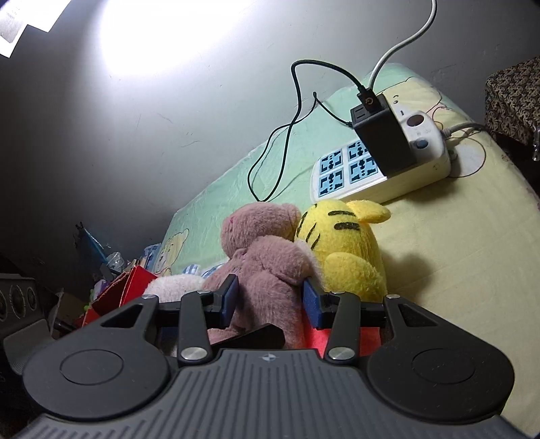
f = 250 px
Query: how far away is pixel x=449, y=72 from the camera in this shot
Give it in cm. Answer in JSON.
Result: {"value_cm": 38}
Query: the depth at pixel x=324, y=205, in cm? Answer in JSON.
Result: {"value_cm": 17}
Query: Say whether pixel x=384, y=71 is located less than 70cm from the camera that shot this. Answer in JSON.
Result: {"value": true}
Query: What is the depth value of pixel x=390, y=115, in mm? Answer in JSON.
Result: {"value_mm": 171}
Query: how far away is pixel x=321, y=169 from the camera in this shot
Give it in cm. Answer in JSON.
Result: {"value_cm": 31}
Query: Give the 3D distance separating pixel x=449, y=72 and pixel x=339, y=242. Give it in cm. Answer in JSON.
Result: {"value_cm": 55}
